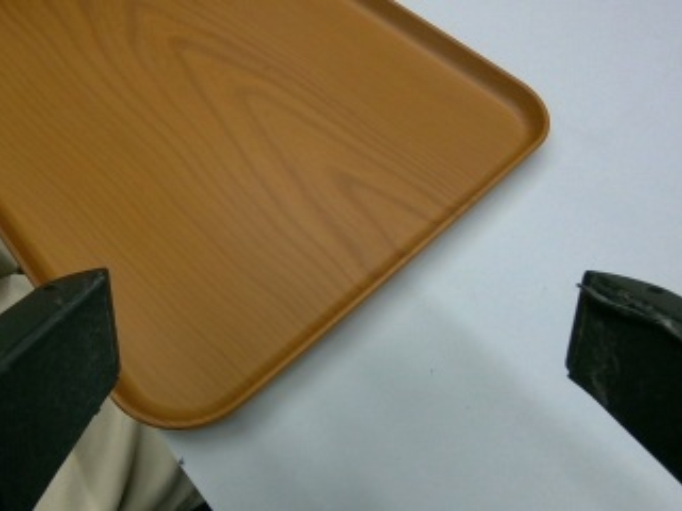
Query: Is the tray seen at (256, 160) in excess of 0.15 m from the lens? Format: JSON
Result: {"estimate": true}
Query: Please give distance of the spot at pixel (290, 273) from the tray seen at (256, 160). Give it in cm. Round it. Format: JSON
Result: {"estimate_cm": 7}
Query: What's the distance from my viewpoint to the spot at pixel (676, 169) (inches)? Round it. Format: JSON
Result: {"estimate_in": 11}
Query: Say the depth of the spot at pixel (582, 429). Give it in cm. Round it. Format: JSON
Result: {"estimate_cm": 19}
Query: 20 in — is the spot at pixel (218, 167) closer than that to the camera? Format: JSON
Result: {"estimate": true}
